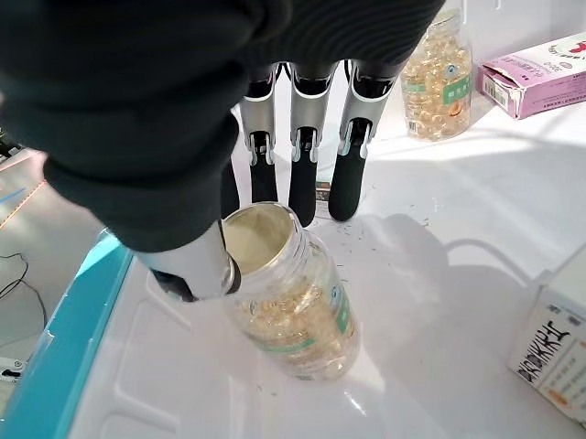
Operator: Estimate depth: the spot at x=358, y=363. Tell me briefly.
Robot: The range from the camera to the spot at x=358, y=363 is 0.153 meters.
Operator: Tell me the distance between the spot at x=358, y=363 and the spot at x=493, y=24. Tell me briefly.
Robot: Measured in 3D, the distance from the spot at x=358, y=363 to the spot at x=493, y=24 is 0.320 meters.
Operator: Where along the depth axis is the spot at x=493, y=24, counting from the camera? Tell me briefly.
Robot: The z-distance from the camera to the spot at x=493, y=24 is 0.258 meters.
